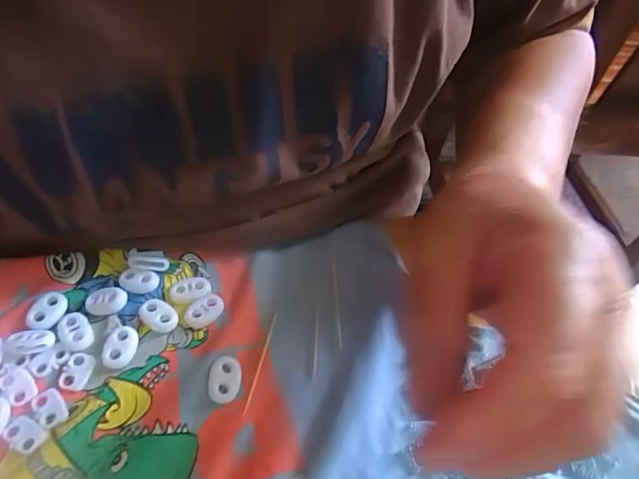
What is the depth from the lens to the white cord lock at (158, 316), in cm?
23.2
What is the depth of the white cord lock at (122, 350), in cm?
22.0
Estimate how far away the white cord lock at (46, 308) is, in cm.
23.0
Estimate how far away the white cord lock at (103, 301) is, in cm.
23.3
